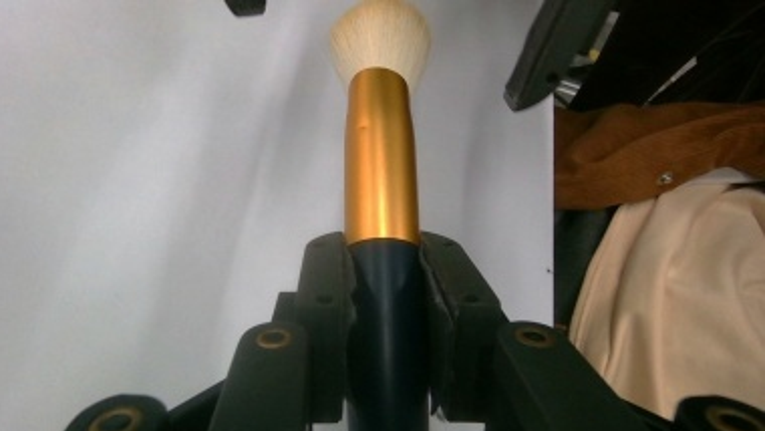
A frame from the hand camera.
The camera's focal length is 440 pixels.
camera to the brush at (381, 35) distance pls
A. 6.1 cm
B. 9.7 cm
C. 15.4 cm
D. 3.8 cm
B.
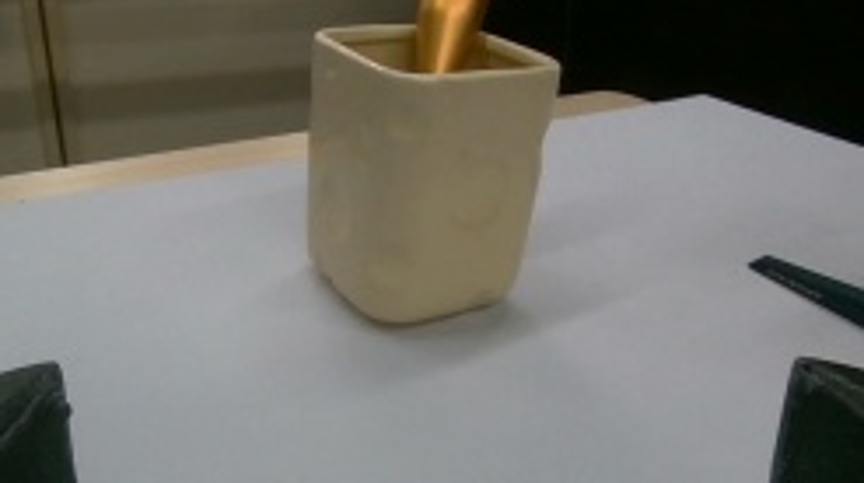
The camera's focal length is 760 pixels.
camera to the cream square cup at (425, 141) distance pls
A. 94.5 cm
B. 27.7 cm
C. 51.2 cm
B.
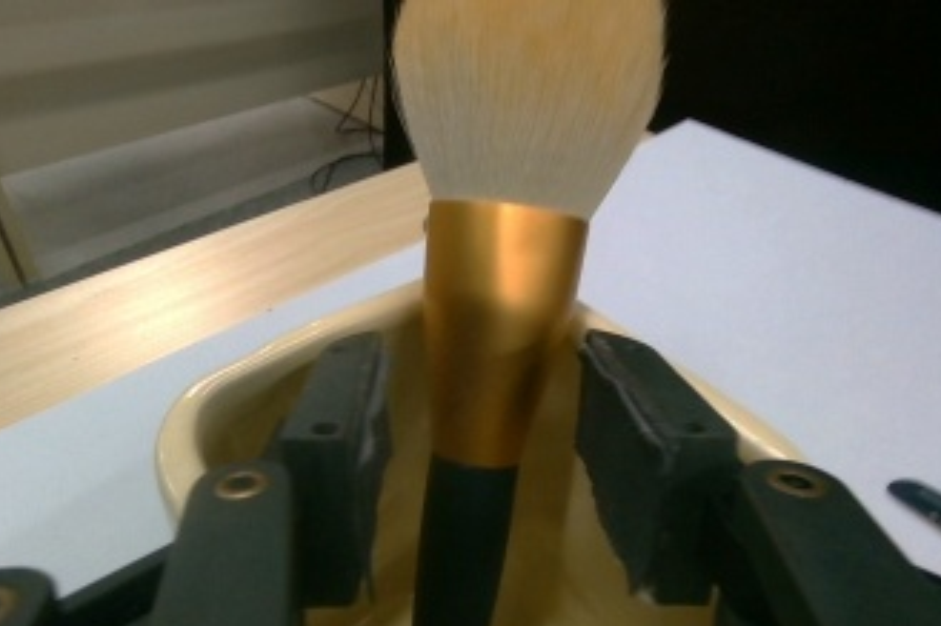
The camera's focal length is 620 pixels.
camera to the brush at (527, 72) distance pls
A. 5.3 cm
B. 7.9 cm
B.
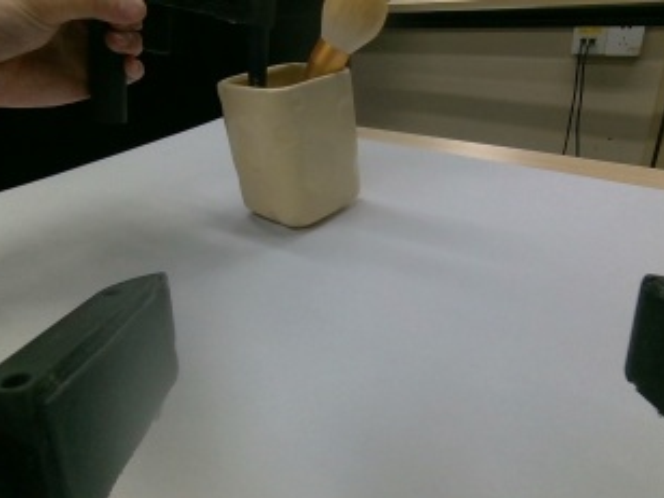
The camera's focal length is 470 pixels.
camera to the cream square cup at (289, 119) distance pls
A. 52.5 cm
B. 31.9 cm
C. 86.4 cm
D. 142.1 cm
B.
